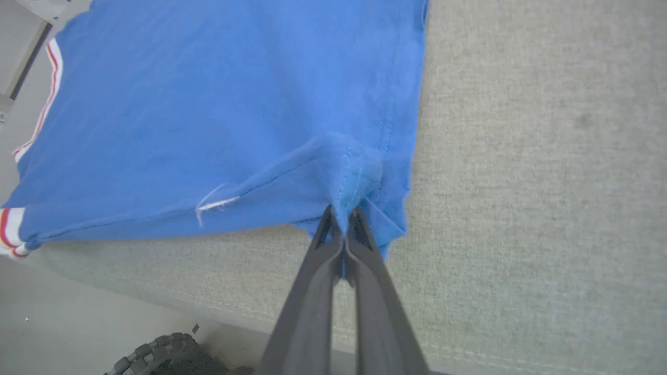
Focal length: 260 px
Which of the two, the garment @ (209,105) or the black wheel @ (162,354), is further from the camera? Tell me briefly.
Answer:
It's the black wheel.
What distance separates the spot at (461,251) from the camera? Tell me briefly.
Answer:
The camera is 13.3 cm from the spot at (461,251).
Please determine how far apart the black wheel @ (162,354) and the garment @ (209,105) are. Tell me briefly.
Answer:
Roughly 45.9 cm in a straight line.
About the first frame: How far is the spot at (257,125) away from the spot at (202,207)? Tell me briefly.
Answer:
roughly 6.9 cm
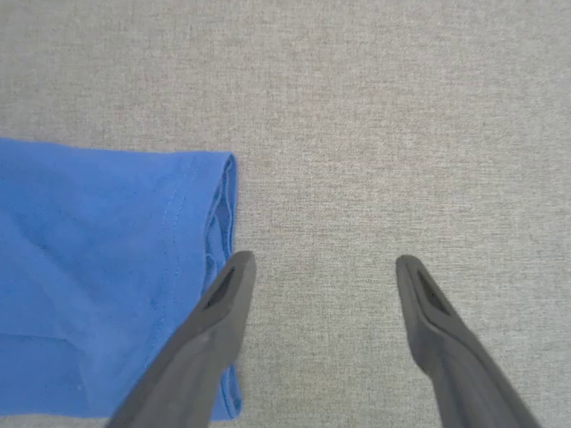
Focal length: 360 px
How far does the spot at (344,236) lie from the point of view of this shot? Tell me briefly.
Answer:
It's roughly 16.8 cm from the lens.
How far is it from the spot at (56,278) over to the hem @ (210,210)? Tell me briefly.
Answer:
It's about 7.6 cm.
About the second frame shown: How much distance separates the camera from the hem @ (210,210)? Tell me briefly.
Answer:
It's about 15.3 cm away.
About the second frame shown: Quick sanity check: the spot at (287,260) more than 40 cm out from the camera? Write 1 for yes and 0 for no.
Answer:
0
